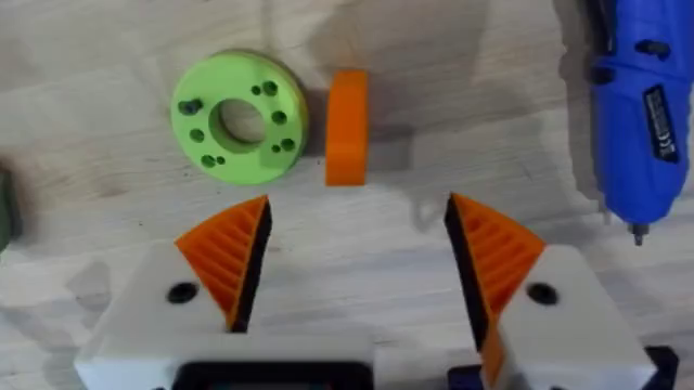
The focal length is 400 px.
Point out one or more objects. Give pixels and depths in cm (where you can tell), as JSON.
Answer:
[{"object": "table", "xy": [455, 43], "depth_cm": 24.6}, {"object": "green ring", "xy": [240, 115]}, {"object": "screwdriver", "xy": [640, 108], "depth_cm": 21.7}]

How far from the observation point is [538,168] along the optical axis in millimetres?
280

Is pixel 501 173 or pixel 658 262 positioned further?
pixel 658 262

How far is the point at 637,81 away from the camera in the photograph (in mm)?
212

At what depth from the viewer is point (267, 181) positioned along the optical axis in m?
0.28

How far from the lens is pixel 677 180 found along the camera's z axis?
23.4 cm

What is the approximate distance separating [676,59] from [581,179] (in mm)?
98

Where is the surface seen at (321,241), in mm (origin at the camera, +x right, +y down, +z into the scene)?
(-25, 42, 322)

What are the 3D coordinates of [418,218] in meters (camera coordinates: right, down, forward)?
(0.051, 0.023, 0.306)

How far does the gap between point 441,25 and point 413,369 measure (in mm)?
315

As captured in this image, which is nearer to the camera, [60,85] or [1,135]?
[60,85]

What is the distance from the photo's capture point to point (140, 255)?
0.34 meters

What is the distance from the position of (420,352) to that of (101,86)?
0.34 metres

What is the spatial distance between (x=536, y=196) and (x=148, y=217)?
0.992 ft

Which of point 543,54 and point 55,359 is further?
point 55,359

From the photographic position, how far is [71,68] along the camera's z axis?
268mm

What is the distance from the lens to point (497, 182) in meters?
0.29

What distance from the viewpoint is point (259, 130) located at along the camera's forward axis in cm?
27.9
